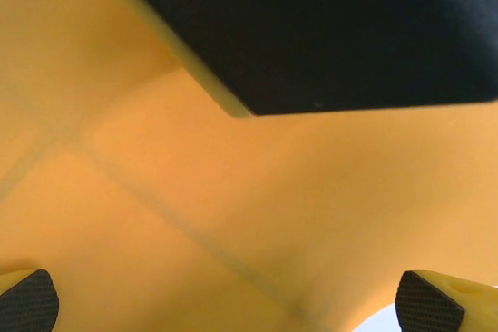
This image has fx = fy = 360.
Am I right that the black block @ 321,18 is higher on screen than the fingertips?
Yes.
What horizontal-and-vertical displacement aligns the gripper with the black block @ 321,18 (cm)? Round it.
Right 1 centimeter, then up 7 centimeters.
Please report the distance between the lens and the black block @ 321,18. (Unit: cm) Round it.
4 centimeters.
